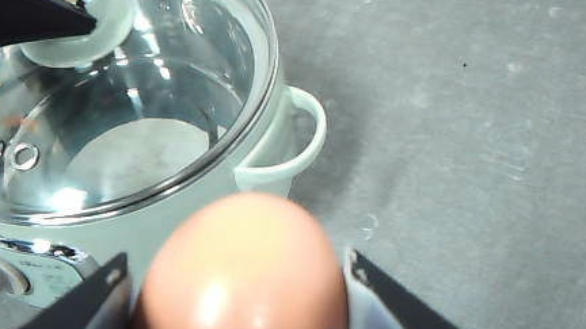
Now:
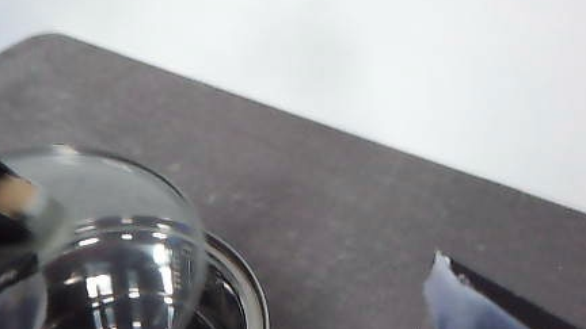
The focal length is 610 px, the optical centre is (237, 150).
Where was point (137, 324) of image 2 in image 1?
[134, 92]
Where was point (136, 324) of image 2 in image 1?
[132, 92]
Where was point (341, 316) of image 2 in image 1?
[371, 59]
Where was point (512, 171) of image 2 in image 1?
out of view
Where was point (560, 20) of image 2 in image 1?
out of view
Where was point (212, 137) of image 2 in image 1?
out of view
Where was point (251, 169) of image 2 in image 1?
out of view
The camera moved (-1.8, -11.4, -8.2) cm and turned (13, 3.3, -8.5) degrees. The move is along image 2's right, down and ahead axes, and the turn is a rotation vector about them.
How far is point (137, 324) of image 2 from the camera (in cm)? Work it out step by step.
In image 1: (134, 92)
Lens distortion: small
With the camera's turn undone = (134, 92) rotated by (-13, -3.3, 8.5) degrees = (97, 213)
Disparity in y = 213 − 324 = -111 px
Pixels from centre = 213 − 150 = 63 px
Depth = (focal length × move down − pixels from centre × move ahead) ÷ disparity = (610 × (-11.4) − 63 × (-8.2)) ÷ (-111) = (-6954 − (-516.6)) ÷ (-111) = -6437.4 ÷ (-111) = 58.0 cm
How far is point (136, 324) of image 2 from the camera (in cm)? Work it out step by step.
In image 1: (132, 92)
Lens distortion: small
With the camera's turn undone = (132, 92) rotated by (-13, -3.3, 8.5) degrees = (95, 213)
Disparity in y = 213 − 324 = -111 px
Pixels from centre = 213 − 150 = 63 px
Depth = (focal length × move down − pixels from centre × move ahead) ÷ disparity = (610 × (-11.4) − 63 × (-8.2)) ÷ (-111) = (-6954 − (-516.6)) ÷ (-111) = -6437.4 ÷ (-111) = 58.0 cm
